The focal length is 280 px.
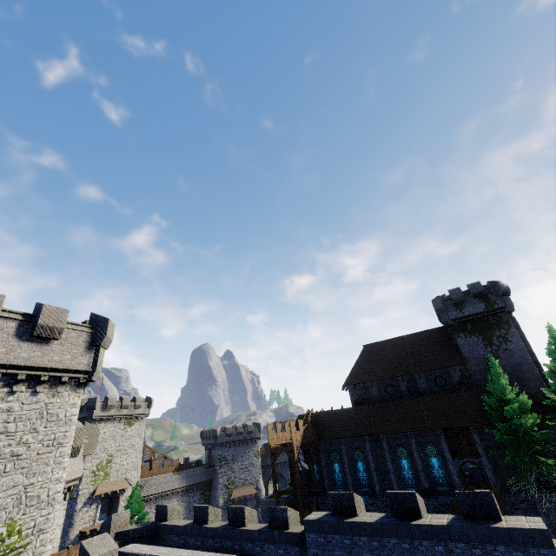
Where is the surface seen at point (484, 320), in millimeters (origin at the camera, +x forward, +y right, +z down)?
(33281, 24701, 5044)

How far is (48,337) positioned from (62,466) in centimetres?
696

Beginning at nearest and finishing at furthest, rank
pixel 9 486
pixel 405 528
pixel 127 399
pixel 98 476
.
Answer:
pixel 405 528
pixel 9 486
pixel 98 476
pixel 127 399

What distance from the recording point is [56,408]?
15570 mm

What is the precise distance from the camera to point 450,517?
12102 millimetres

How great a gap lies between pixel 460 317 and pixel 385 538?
28810mm

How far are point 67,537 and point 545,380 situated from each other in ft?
204

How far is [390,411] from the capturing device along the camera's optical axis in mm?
33375

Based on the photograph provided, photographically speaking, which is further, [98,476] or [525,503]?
[98,476]

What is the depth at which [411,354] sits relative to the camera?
37156mm

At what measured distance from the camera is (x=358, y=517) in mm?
13539

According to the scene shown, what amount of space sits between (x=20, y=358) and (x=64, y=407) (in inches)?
143

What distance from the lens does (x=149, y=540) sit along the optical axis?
19047 mm

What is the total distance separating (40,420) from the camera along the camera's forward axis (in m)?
14.8

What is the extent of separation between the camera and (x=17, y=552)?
41.4 ft

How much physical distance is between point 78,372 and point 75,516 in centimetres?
3911

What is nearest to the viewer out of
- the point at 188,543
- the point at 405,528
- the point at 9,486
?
the point at 405,528

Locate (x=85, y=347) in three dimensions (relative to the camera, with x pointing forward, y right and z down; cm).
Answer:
(1748, -1210, 440)

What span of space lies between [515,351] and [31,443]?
4231cm

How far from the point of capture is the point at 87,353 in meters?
17.5

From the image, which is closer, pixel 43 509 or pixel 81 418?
pixel 43 509

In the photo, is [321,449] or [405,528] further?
[321,449]

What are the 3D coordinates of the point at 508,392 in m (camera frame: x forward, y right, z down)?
(25.22, 20.92, 10.36)
